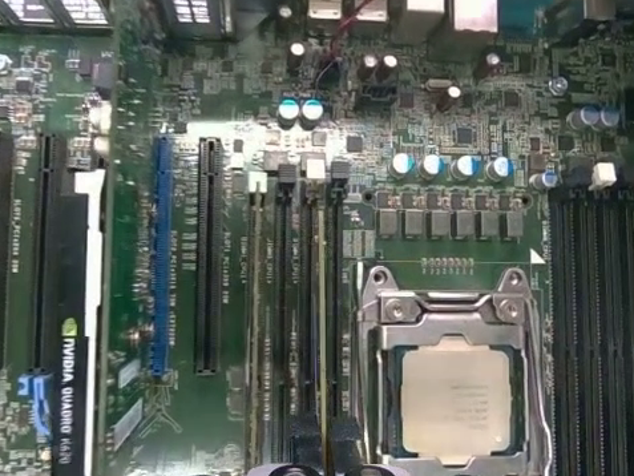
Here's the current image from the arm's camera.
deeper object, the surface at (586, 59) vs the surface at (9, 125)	the surface at (586, 59)
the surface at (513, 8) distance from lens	220 millimeters
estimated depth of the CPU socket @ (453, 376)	206 millimeters
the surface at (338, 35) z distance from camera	194 millimeters
